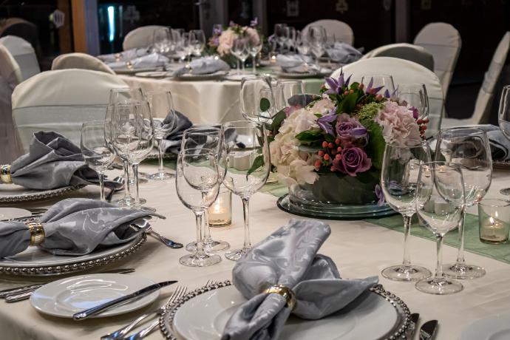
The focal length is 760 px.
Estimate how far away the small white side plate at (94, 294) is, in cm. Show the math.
Edge pixels: (30, 297), (159, 293)
True size ≈ 20.6 cm
Size in pixels = √((159 - 30)² + (297 - 293)²) = 129 px
Depth = focal length × true size / size in pixels = 760 × 20.6 / 129 = 121.4 cm
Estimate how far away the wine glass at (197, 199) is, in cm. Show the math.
Edge pixels: (197, 149), (199, 266)
True size ≈ 20.7 cm
Size in pixels = √((199 - 197)² + (266 - 149)²) = 117 px
Depth = focal length × true size / size in pixels = 760 × 20.7 / 117 = 134.5 cm
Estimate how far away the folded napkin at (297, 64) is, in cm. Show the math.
Edge pixels: (277, 65), (319, 67)
True size ≈ 25.2 cm
Size in pixels = √((319 - 277)² + (67 - 65)²) = 42 px
Depth = focal length × true size / size in pixels = 760 × 25.2 / 42 = 456.0 cm
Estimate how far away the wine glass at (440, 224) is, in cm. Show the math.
Edge pixels: (440, 161), (439, 294)
True size ≈ 20.5 cm
Size in pixels = √((440 - 439)² + (294 - 161)²) = 133 px
Depth = focal length × true size / size in pixels = 760 × 20.5 / 133 = 117.1 cm
